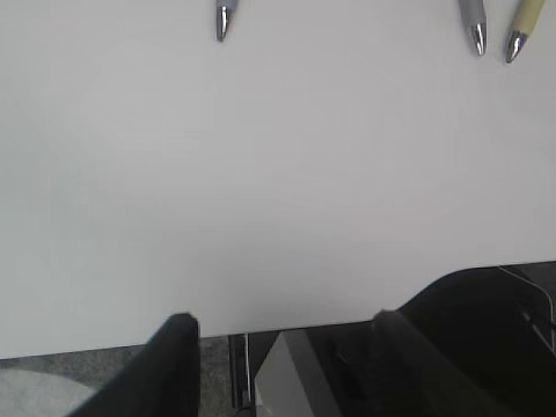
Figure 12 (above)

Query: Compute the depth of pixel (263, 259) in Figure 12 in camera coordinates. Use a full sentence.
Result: The z-distance from the camera to pixel (263, 259) in Figure 12 is 0.311 m.
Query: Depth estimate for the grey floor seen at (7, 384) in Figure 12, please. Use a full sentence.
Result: The camera is separated from the grey floor seen at (7, 384) in Figure 12 by 1.072 m.
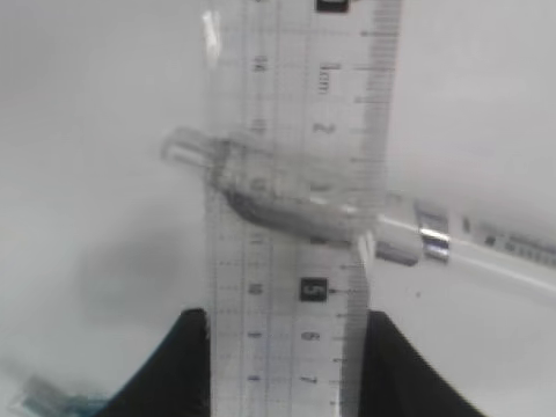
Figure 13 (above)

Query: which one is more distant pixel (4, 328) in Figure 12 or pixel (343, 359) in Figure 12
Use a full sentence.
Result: Measured from the camera, the farther of pixel (4, 328) in Figure 12 and pixel (343, 359) in Figure 12 is pixel (343, 359) in Figure 12.
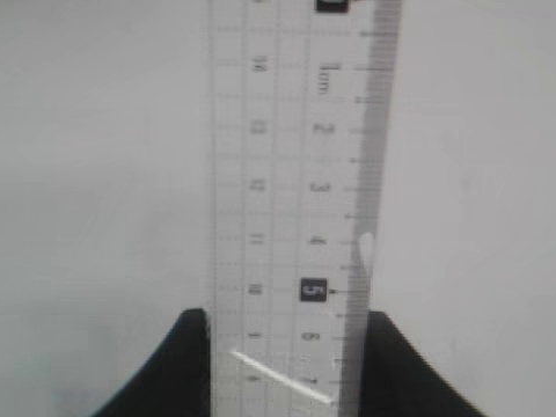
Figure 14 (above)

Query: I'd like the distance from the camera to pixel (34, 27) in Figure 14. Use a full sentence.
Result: The camera sees pixel (34, 27) in Figure 14 at a depth of 0.199 m.
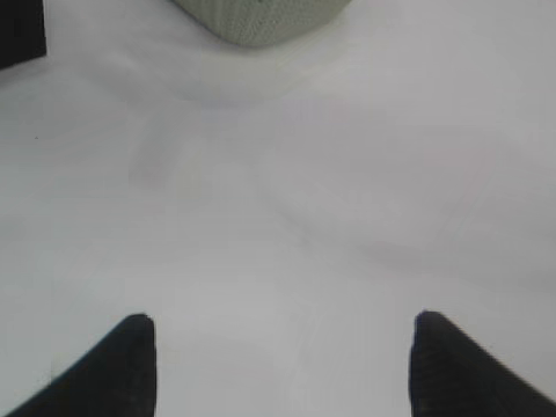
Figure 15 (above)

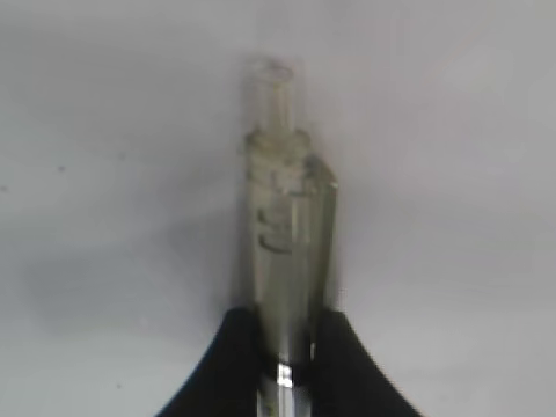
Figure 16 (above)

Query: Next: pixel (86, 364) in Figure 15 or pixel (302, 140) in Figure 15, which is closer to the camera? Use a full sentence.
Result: Measured from the camera, the closer of pixel (86, 364) in Figure 15 and pixel (302, 140) in Figure 15 is pixel (86, 364) in Figure 15.
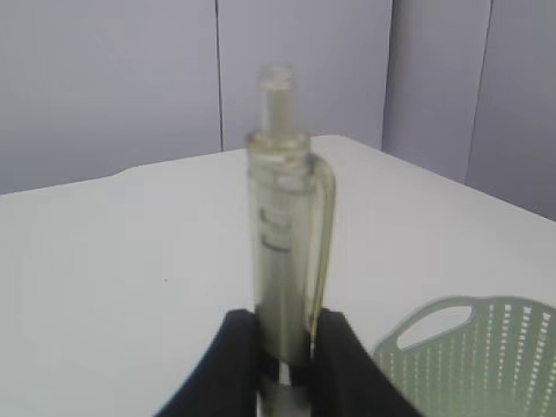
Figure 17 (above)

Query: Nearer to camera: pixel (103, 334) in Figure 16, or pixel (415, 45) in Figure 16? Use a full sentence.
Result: Of pixel (415, 45) in Figure 16 and pixel (103, 334) in Figure 16, the one nearer the lens is pixel (415, 45) in Figure 16.
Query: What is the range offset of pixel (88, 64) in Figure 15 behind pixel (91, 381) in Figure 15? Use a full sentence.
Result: Measured from the camera, pixel (88, 64) in Figure 15 sits behind pixel (91, 381) in Figure 15 by 0.240 m.
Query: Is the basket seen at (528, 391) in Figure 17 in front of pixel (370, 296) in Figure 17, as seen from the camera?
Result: Yes.
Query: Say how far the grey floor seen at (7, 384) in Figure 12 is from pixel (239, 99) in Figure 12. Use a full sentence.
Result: The grey floor seen at (7, 384) in Figure 12 and pixel (239, 99) in Figure 12 are 0.986 m apart.
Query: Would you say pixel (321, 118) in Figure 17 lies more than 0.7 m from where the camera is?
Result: Yes.
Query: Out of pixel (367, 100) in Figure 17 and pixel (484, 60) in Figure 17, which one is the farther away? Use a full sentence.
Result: Ranking pixel (367, 100) in Figure 17 and pixel (484, 60) in Figure 17 by depth, the farther comes out as pixel (367, 100) in Figure 17.
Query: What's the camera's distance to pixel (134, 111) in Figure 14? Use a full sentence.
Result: Measured from the camera, pixel (134, 111) in Figure 14 is 0.207 m away.
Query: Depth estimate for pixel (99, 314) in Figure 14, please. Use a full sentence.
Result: The estimated depth of pixel (99, 314) in Figure 14 from the camera is 0.195 m.
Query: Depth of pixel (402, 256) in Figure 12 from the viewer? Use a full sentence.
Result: The distance from the camera to pixel (402, 256) in Figure 12 is 0.321 m.
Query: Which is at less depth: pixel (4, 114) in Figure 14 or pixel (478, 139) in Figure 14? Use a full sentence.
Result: Of pixel (478, 139) in Figure 14 and pixel (4, 114) in Figure 14, the one nearer the lens is pixel (4, 114) in Figure 14.
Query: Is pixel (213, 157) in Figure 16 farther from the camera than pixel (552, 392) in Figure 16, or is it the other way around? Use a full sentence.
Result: Measured from the camera, the farther of pixel (213, 157) in Figure 16 and pixel (552, 392) in Figure 16 is pixel (552, 392) in Figure 16.
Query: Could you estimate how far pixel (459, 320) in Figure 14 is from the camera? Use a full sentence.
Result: The range from the camera to pixel (459, 320) in Figure 14 is 0.239 m.
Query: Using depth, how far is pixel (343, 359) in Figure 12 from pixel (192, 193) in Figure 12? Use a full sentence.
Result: Going straight from pixel (343, 359) in Figure 12 to pixel (192, 193) in Figure 12 covers 0.561 m.
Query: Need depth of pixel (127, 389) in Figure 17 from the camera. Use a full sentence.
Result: From the look of it, pixel (127, 389) in Figure 17 is 0.432 m from the camera.
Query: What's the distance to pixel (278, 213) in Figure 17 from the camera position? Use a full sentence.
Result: From where the picture was taken, pixel (278, 213) in Figure 17 is about 0.095 m away.
